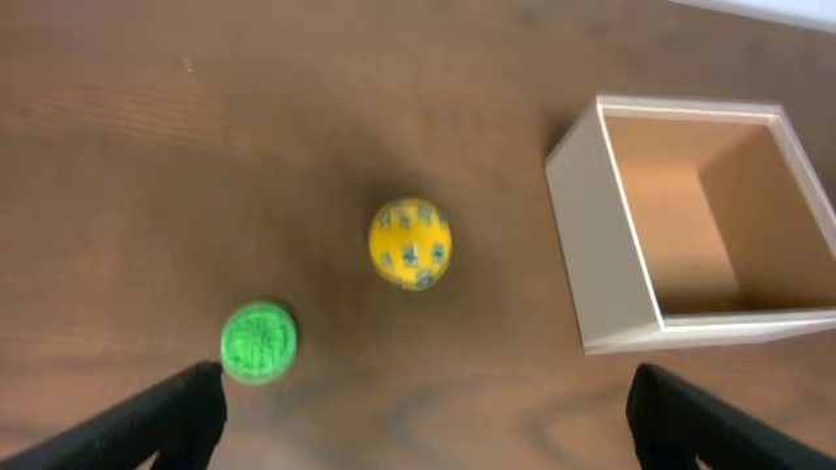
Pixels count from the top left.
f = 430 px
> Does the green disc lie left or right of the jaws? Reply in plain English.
My answer: left.
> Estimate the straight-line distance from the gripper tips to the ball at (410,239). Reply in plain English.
It's 9 in.
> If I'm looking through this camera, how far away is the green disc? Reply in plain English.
12 in or so.
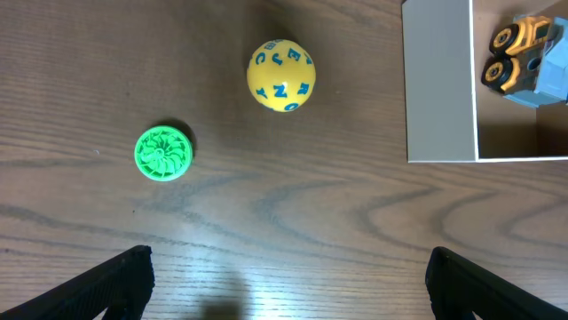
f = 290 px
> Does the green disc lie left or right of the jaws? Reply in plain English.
My answer: left.
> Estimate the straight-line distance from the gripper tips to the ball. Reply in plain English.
It's 7 in.
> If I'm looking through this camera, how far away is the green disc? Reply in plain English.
10 in or so.
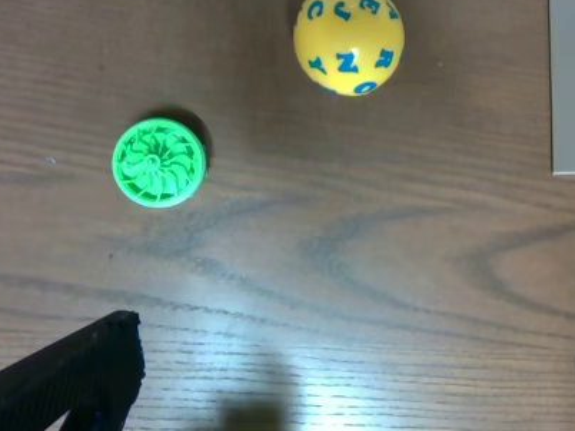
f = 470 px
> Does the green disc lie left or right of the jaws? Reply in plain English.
My answer: left.
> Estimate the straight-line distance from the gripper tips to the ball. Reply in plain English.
It's 7 in.
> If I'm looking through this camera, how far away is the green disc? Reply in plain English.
10 in or so.
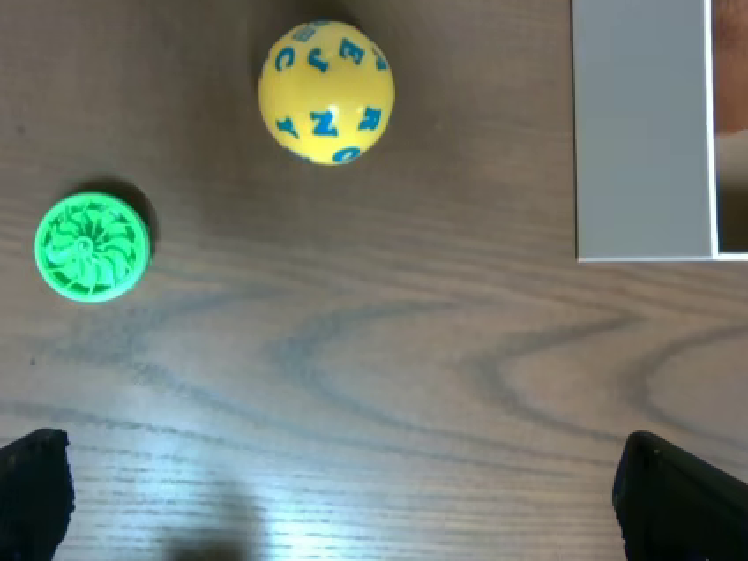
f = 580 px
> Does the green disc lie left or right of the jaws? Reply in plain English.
My answer: left.
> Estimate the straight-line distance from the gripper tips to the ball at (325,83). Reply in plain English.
It's 7 in.
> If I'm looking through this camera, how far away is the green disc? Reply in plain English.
10 in or so.
